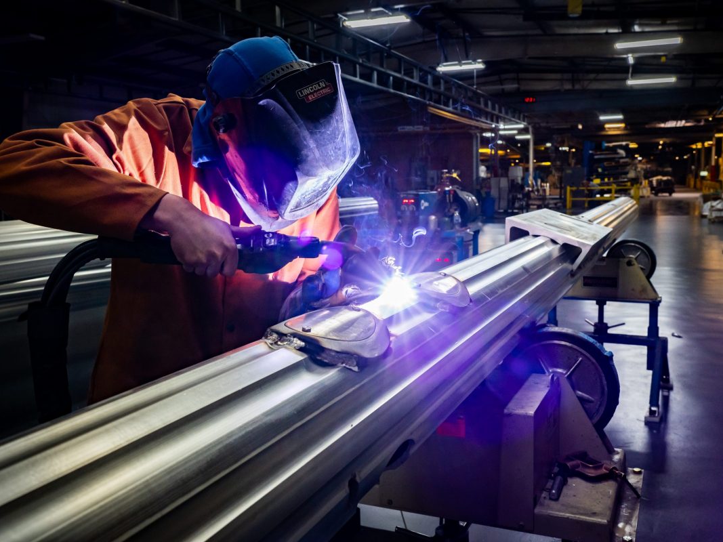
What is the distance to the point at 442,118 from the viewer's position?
13.8 metres

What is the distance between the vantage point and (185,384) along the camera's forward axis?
2.52 feet

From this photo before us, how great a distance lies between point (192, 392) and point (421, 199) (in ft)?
26.1

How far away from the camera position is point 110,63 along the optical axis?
32.1ft

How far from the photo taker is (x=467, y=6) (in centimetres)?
1092

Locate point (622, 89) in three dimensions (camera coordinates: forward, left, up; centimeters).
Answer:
(1855, -779, 543)

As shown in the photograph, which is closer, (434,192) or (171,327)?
(171,327)

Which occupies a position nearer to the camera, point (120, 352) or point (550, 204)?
point (120, 352)

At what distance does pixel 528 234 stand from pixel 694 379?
2.32 metres

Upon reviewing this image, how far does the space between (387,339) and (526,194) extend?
18.1 metres

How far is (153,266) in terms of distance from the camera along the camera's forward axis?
4.09 ft

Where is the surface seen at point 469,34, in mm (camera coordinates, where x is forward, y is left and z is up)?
(12801, -2233, 4879)

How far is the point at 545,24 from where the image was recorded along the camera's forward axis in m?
12.0

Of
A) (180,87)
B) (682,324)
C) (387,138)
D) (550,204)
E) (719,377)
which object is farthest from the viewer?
(550,204)

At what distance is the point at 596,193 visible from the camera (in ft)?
62.5

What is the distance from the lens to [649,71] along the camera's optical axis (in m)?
17.1

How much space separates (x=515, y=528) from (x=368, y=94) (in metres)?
12.3

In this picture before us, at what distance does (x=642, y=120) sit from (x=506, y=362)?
83.8 ft

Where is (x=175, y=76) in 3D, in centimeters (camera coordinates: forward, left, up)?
(1165, 348, 364)

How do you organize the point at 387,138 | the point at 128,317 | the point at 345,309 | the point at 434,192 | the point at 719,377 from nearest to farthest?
1. the point at 345,309
2. the point at 128,317
3. the point at 719,377
4. the point at 434,192
5. the point at 387,138

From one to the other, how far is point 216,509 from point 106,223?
1.94ft

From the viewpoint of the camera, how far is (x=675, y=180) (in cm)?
4806

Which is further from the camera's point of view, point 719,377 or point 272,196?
point 719,377
